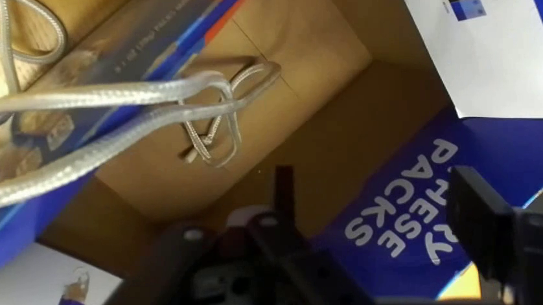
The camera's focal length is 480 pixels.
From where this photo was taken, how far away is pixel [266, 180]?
About 403 millimetres from the camera.
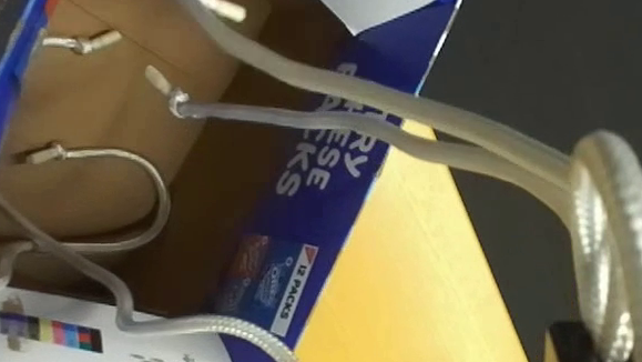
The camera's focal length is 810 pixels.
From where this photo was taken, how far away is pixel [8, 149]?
About 530 millimetres from the camera.
